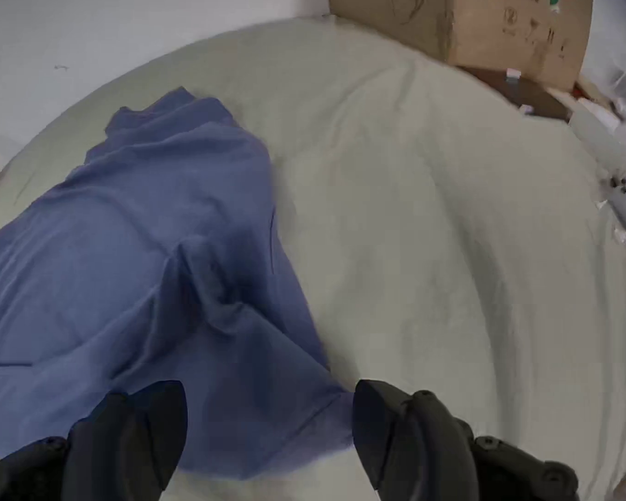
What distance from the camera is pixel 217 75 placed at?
362 millimetres

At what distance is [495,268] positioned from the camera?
0.520 feet

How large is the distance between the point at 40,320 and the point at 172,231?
0.181 metres

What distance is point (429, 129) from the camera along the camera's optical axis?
239 millimetres

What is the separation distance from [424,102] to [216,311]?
12.52 inches

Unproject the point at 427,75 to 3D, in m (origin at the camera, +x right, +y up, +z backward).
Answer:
(0.181, 0.260, -0.319)

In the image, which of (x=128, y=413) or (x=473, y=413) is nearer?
(x=128, y=413)

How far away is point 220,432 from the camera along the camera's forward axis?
0.112 meters

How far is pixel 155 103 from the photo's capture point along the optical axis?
309mm

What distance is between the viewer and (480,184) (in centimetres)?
19.8

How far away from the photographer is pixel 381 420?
3.69 inches

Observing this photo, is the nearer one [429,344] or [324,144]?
[429,344]

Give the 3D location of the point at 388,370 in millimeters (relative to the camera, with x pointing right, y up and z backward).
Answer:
(43, -64, -131)

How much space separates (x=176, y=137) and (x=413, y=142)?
0.752 feet

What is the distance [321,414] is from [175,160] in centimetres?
24.3

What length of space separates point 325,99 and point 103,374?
352mm

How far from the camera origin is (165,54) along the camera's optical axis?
0.583m

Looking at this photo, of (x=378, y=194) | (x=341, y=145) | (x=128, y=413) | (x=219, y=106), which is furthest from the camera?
(x=219, y=106)

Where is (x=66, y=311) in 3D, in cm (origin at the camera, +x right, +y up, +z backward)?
(-22.0, -5.1, -15.7)

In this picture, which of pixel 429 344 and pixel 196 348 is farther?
pixel 196 348

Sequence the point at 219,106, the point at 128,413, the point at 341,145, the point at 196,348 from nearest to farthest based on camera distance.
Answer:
the point at 128,413 < the point at 196,348 < the point at 341,145 < the point at 219,106

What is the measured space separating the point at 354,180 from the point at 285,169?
0.191 ft

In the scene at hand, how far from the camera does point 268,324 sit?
0.162 metres
